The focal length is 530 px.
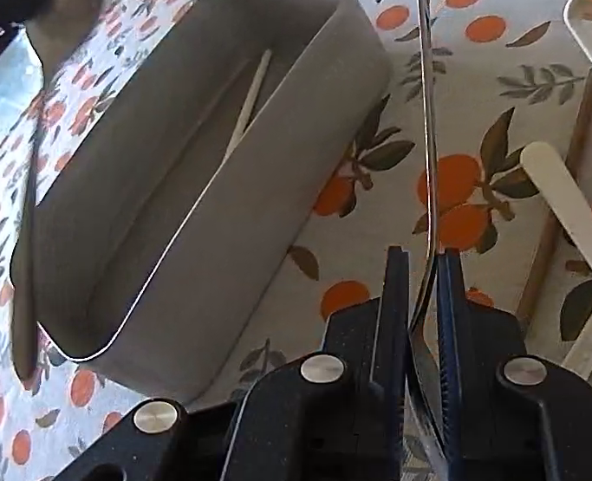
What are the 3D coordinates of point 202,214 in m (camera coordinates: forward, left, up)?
(0.194, 0.034, 0.009)

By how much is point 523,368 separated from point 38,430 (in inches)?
10.95

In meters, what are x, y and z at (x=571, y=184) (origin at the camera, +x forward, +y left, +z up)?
(0.165, -0.094, 0.017)

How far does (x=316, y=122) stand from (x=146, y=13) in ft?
1.145

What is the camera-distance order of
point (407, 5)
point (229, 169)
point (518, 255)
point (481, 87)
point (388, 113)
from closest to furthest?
1. point (518, 255)
2. point (229, 169)
3. point (481, 87)
4. point (388, 113)
5. point (407, 5)

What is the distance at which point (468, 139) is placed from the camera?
212 millimetres

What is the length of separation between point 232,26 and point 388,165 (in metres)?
0.149

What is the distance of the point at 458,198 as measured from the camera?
0.201 m

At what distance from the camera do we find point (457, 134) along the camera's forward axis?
0.709ft

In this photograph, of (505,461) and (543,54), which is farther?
(543,54)

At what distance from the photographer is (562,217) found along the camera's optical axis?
0.164m

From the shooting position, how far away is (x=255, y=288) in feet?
0.735

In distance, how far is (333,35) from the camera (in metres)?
0.214

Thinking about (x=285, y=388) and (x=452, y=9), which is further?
(x=452, y=9)

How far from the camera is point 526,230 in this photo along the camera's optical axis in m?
0.179

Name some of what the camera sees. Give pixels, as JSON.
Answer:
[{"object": "rectangular grey metal tray", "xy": [217, 157]}]

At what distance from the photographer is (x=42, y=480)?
0.806 ft

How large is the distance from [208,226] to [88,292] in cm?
13.5
